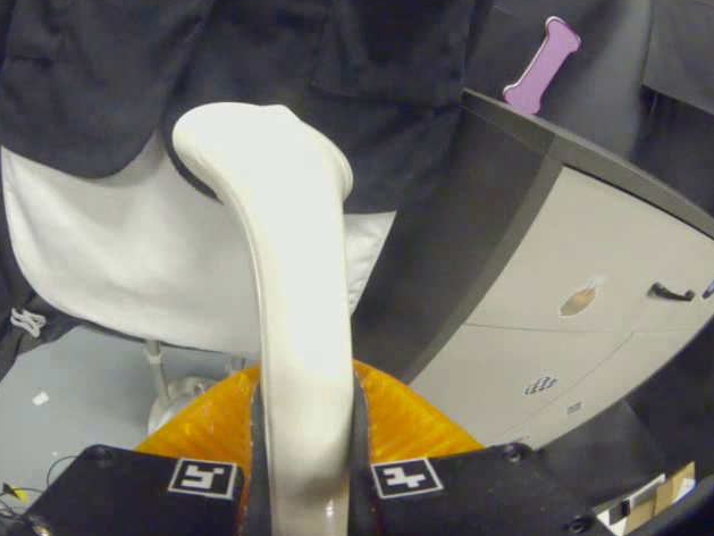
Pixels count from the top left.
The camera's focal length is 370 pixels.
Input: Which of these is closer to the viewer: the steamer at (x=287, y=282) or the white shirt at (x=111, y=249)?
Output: steamer
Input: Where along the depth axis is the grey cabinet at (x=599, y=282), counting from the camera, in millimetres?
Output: 246
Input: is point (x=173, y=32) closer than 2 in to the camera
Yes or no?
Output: No.
